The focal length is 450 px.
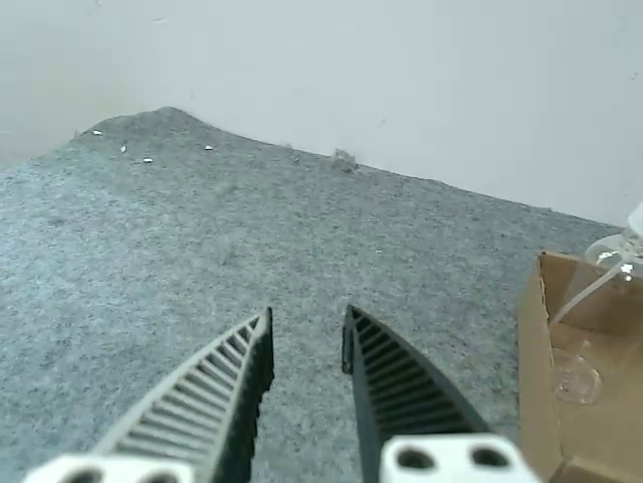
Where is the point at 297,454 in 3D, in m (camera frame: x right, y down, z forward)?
(-0.012, 0.111, 0.246)

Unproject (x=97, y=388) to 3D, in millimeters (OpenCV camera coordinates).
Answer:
(-136, 86, 280)

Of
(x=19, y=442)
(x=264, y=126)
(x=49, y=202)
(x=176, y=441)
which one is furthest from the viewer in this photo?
(x=264, y=126)

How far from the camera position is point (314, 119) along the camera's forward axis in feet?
1.893

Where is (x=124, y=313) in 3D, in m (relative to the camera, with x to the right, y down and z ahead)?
(-0.140, 0.046, 0.325)

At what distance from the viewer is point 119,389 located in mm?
279

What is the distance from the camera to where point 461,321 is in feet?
1.143

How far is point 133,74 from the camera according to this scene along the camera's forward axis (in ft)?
2.113

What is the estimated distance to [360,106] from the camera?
21.31 inches

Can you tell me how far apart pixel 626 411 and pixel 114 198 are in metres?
0.450

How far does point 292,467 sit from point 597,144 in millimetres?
425

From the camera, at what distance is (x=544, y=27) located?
0.413 m

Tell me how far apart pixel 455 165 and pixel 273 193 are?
0.743ft

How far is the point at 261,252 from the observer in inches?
15.35

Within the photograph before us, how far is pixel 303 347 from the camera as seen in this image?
0.305m

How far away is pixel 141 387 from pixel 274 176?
0.881ft

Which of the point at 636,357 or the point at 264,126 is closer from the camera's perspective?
the point at 636,357

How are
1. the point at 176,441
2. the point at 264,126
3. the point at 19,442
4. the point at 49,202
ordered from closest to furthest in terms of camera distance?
the point at 176,441, the point at 19,442, the point at 49,202, the point at 264,126

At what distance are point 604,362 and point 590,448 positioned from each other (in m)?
0.070

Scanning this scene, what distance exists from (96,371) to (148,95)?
489 mm

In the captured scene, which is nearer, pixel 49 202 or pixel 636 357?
pixel 636 357

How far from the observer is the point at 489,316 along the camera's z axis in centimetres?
35.8

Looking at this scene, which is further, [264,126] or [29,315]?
[264,126]
